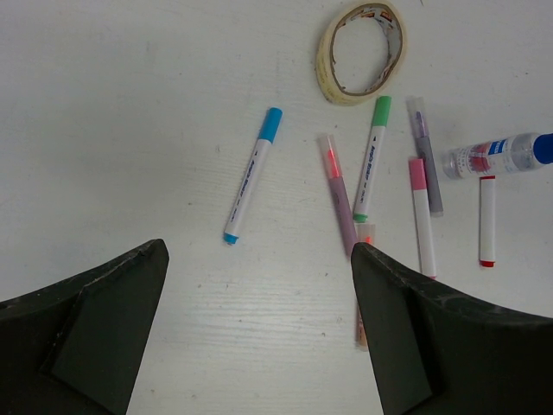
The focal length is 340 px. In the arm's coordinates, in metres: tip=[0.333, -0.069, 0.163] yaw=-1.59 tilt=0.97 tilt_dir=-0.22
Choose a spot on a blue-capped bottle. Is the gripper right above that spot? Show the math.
Blue-capped bottle: pixel (523, 151)
Spot straight below the gripper: (216, 239)
Error right in the picture ~ 0.229 m
Error up in the picture ~ 0.070 m
Picture right, in the arm's axes = (cos(yaw), sin(yaw)) = (cos(-1.59), sin(-1.59)) = (-0.019, -1.000)
Picture up, in the arm's axes = (-sin(yaw), cos(yaw)) = (1.000, -0.019)
Move = error right * picture right + error up * picture up = 0.229 * (-0.019, -1.000) + 0.070 * (1.000, -0.019) = (0.066, -0.230) m
New position = tip + move = (0.333, -0.069) + (0.066, -0.230) = (0.399, -0.299) m
Length of the move = sqrt(0.066**2 + (-0.230)**2) = 0.239 m
Lined up (within 0.02 m)? 0.239 >= 0.02, so no
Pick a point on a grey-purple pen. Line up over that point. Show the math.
Grey-purple pen: pixel (327, 144)
Spot straight below the gripper: (216, 239)
Error right in the picture ~ 0.095 m
Error up in the picture ~ 0.085 m
Picture right, in the arm's axes = (cos(yaw), sin(yaw)) = (cos(-1.59), sin(-1.59)) = (-0.019, -1.000)
Picture up, in the arm's axes = (-sin(yaw), cos(yaw)) = (1.000, -0.019)
Move = error right * picture right + error up * picture up = 0.095 * (-0.019, -1.000) + 0.085 * (1.000, -0.019) = (0.083, -0.097) m
New position = tip + move = (0.333, -0.069) + (0.083, -0.097) = (0.416, -0.166) m
Length of the move = sqrt(0.083**2 + (-0.097)**2) = 0.128 m
Lined up before the move (within 0.02 m)? 0.128 >= 0.02, so no
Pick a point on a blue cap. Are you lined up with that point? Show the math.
Blue cap: pixel (273, 118)
Spot straight below the gripper: (216, 239)
Error right in the picture ~ 0.046 m
Error up in the picture ~ 0.104 m
Picture right, in the arm's axes = (cos(yaw), sin(yaw)) = (cos(-1.59), sin(-1.59)) = (-0.019, -1.000)
Picture up, in the arm's axes = (-sin(yaw), cos(yaw)) = (1.000, -0.019)
Move = error right * picture right + error up * picture up = 0.046 * (-0.019, -1.000) + 0.104 * (1.000, -0.019) = (0.103, -0.048) m
New position = tip + move = (0.333, -0.069) + (0.103, -0.048) = (0.436, -0.117) m
Length of the move = sqrt(0.103**2 + (-0.048)**2) = 0.114 m
Lined up (within 0.02 m)? 0.114 >= 0.02, so no
